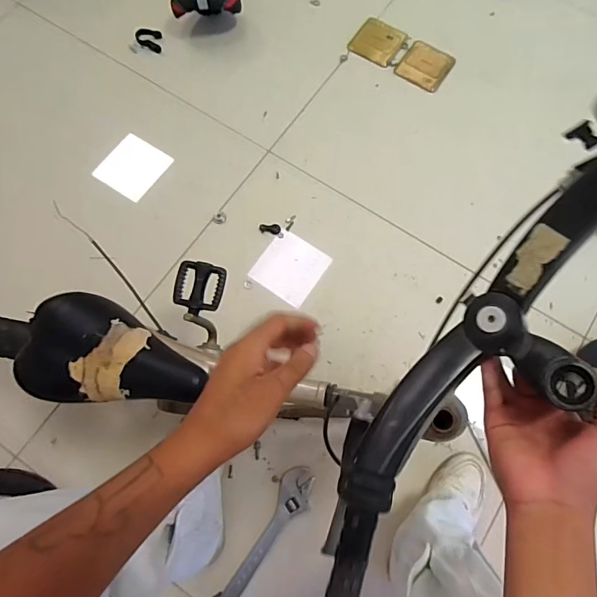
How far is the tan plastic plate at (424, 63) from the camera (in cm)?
109.2
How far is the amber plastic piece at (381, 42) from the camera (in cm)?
111.6
